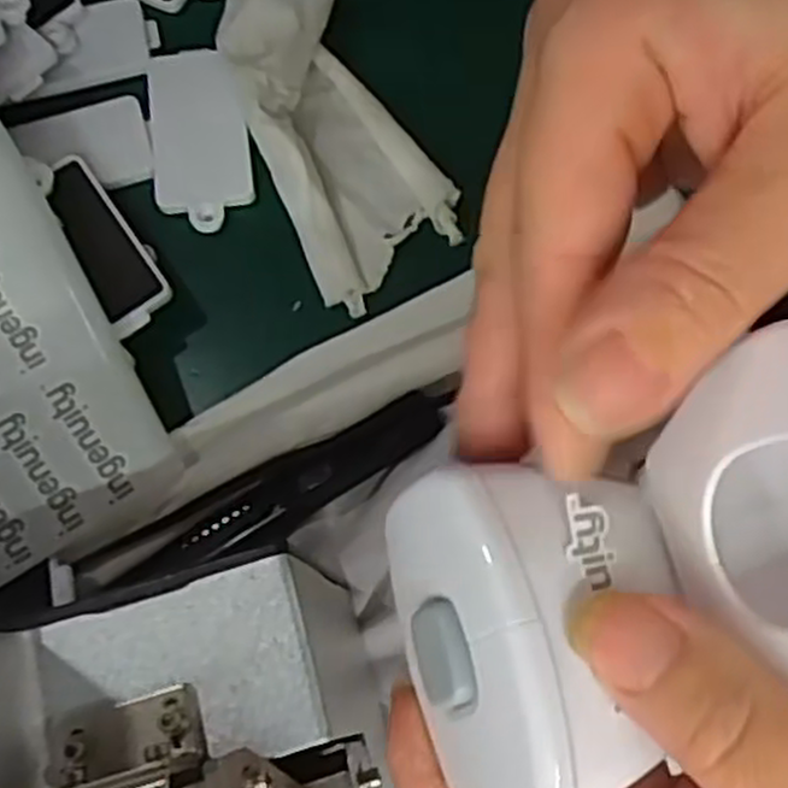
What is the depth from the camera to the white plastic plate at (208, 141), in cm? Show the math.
Opposite edges: (191, 50), (212, 233)
Physical span parallel to the image plane ≈ 6.2 cm
Span in pixels = sqrt((212 - 191)^2 + (233 - 50)^2) = 184 px
Focal length ≈ 910 px
Distance from the camera = focal length * physical span / span in pixels = 910 * 6.2 / 184 = 30.7 cm
